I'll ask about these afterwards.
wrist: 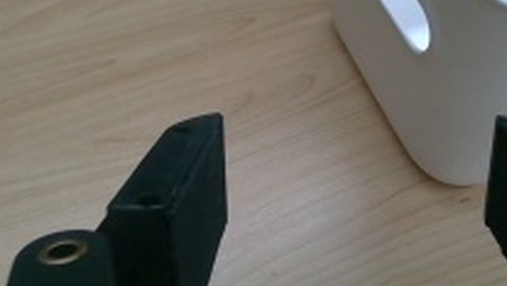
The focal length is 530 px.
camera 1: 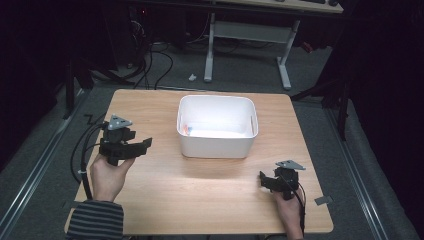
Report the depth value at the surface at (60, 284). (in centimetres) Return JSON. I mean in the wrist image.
{"estimate_cm": 6.5}
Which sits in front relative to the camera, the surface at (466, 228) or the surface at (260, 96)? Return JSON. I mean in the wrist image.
{"estimate": "surface at (466, 228)"}
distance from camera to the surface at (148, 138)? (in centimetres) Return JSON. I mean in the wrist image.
{"estimate_cm": 32.8}
